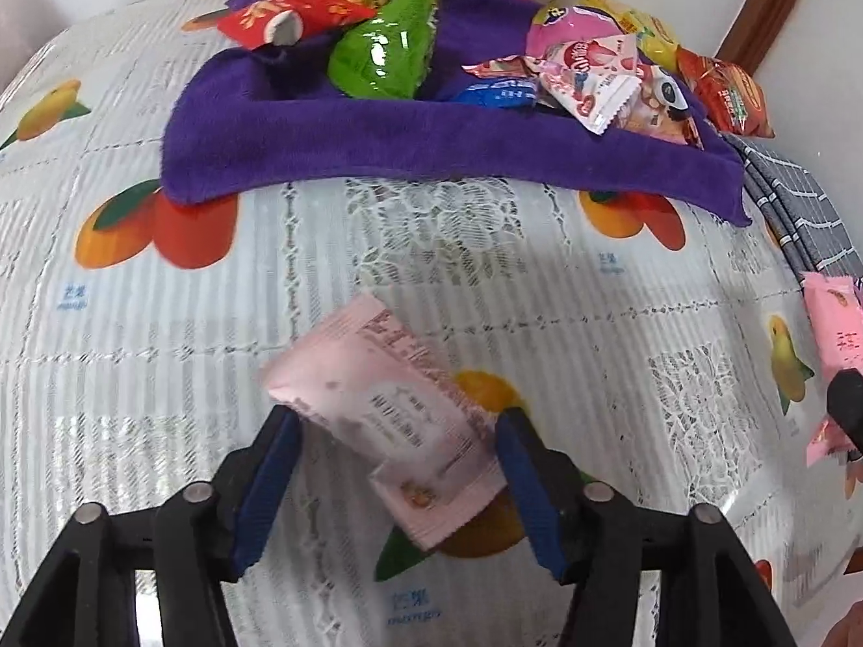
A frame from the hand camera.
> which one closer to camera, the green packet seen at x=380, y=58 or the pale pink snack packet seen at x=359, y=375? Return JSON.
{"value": "pale pink snack packet"}
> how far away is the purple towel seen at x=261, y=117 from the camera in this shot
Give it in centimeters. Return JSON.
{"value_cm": 13.5}
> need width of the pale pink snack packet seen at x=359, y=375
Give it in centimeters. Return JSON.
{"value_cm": 3.5}
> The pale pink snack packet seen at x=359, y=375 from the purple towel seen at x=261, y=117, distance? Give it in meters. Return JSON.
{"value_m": 0.105}
